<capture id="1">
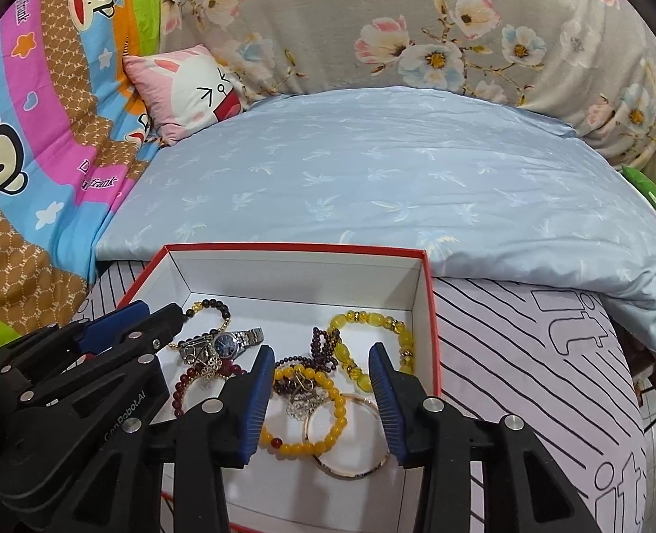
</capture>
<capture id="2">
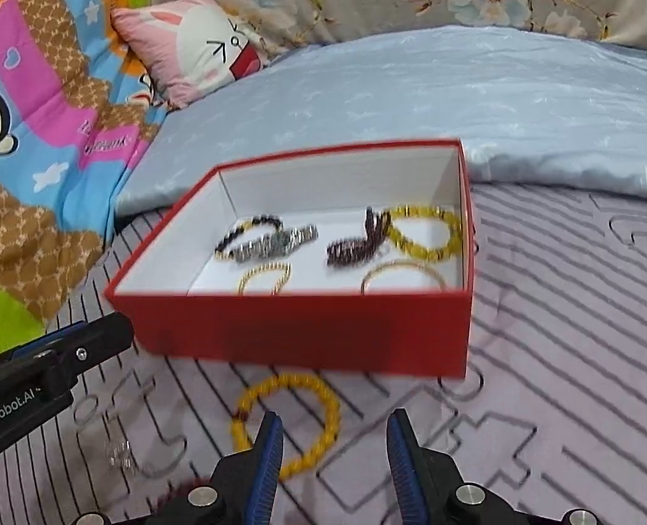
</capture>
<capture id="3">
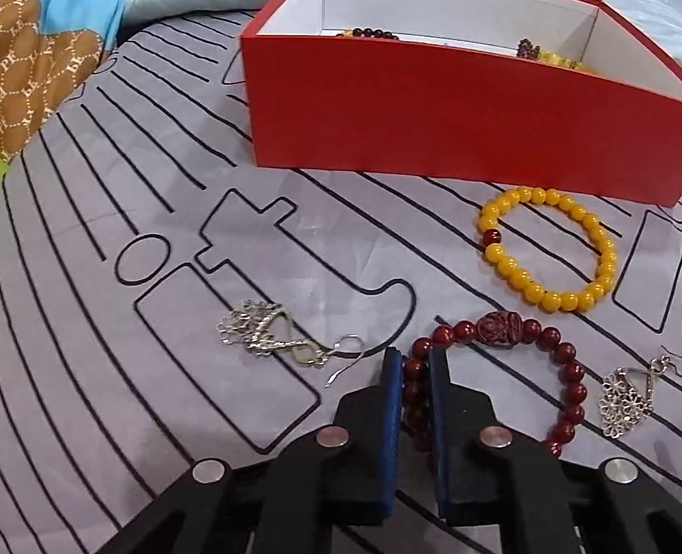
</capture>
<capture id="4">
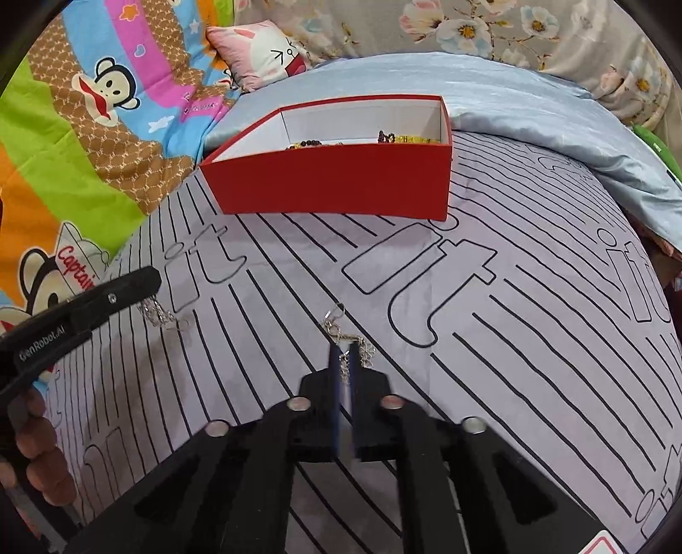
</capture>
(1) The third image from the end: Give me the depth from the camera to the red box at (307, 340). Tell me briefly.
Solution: Around 8.0 inches.
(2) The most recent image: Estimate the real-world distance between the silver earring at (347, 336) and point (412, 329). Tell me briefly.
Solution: Around 1.5 inches.
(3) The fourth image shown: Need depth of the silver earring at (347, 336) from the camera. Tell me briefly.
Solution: 6.1 inches from the camera.
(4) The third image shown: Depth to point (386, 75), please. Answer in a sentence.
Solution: It's roughly 5.5 inches from the lens.
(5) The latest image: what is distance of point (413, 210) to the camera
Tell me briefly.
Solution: Somewhere near 7.9 inches.
